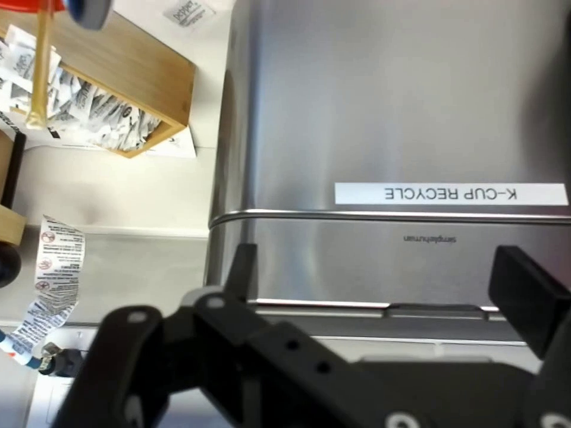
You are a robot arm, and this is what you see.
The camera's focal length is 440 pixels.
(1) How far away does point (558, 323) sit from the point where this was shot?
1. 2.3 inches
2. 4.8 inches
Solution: 2
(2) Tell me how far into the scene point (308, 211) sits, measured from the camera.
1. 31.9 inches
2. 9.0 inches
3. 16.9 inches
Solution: 2
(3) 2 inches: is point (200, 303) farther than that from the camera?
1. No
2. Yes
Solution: 2
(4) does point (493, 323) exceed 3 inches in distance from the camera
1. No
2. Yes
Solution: 2
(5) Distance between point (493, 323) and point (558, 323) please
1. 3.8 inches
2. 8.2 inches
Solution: 1
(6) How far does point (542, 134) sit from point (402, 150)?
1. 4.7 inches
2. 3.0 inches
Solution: 2
